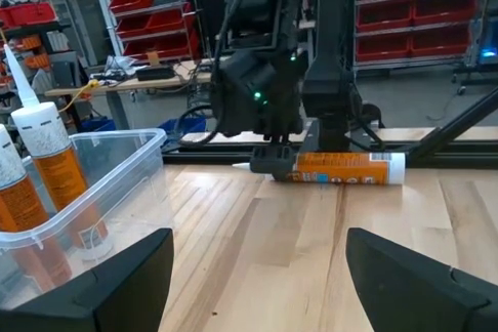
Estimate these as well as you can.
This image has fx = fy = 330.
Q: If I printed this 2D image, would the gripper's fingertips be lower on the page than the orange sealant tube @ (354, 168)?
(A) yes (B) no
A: A
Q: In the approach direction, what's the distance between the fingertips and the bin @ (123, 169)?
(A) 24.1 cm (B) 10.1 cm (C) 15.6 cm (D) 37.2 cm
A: A
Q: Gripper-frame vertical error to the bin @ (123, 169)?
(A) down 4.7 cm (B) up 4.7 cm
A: A
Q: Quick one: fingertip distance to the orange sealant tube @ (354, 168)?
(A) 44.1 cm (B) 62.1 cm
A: A
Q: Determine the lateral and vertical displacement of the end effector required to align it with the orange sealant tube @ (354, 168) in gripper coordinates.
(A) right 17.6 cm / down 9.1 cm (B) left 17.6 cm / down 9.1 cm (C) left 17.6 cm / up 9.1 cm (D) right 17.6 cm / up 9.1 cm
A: A
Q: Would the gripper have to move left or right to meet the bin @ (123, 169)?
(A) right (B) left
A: B
